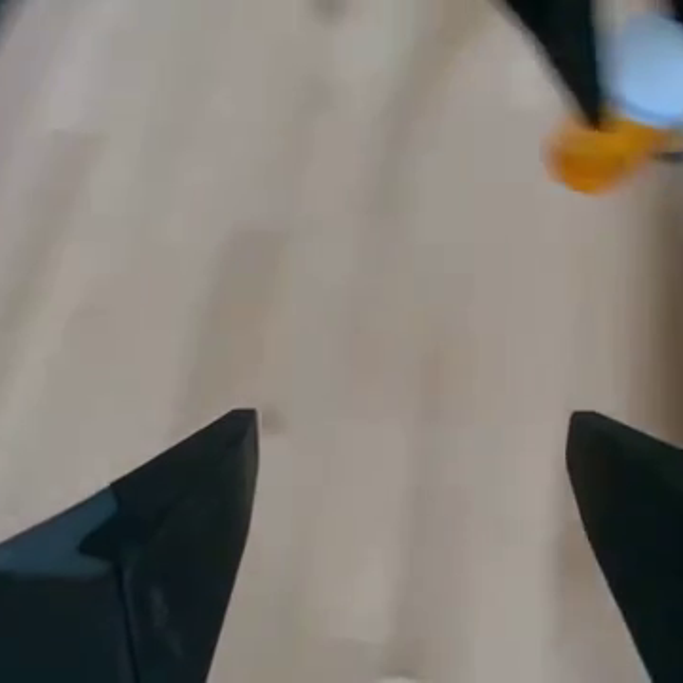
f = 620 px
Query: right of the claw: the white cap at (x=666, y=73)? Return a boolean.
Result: True
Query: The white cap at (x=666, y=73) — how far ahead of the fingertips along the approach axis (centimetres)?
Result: 14.9 cm in the pointing direction.
